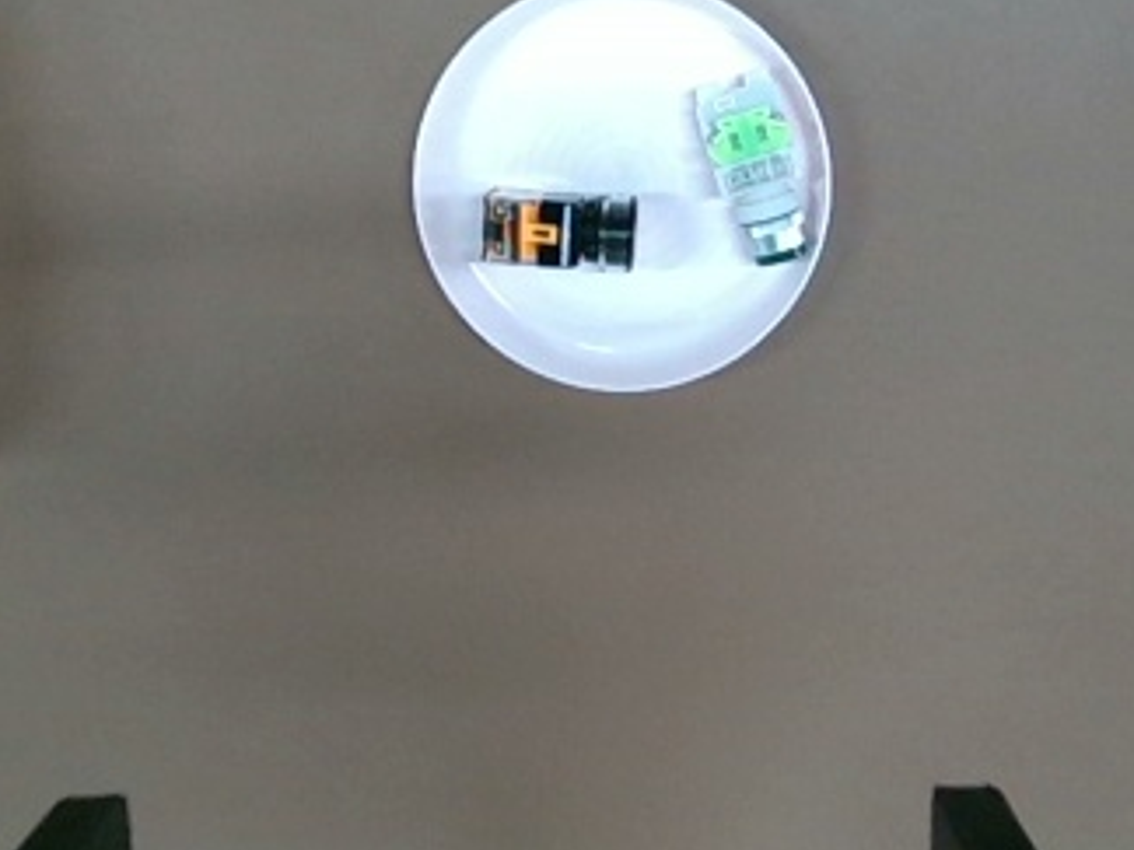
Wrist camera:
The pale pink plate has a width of 0.186 metres.
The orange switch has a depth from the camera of 0.584 metres.
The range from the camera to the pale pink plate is 0.623 metres.
